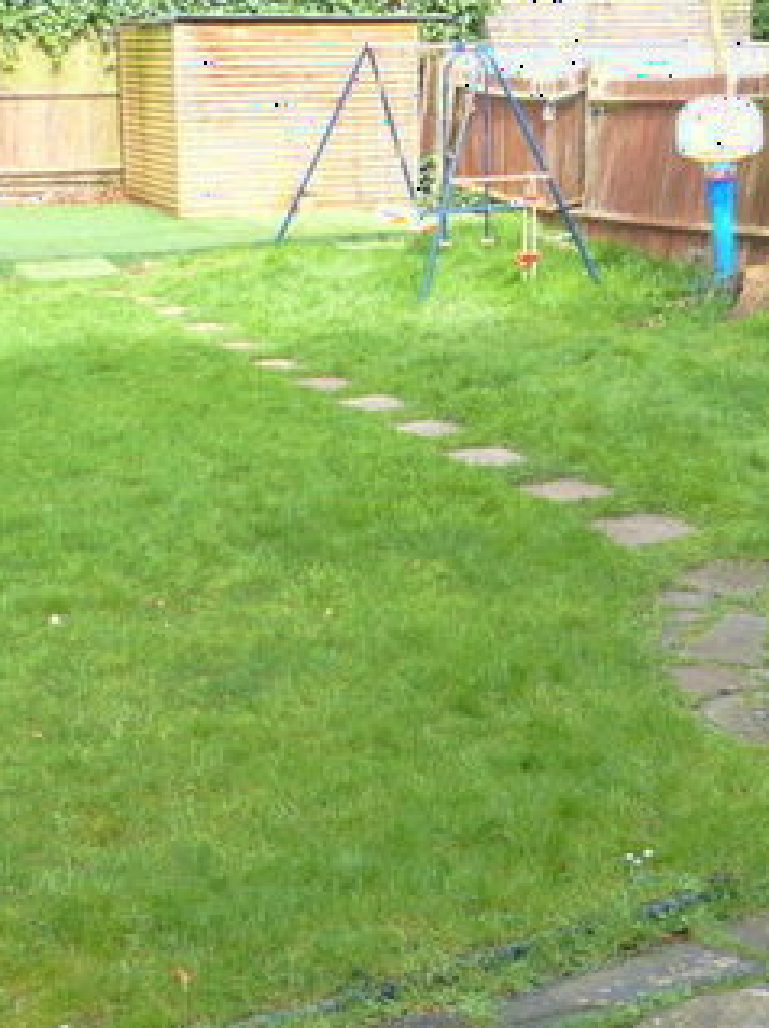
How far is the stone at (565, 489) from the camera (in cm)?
640.8
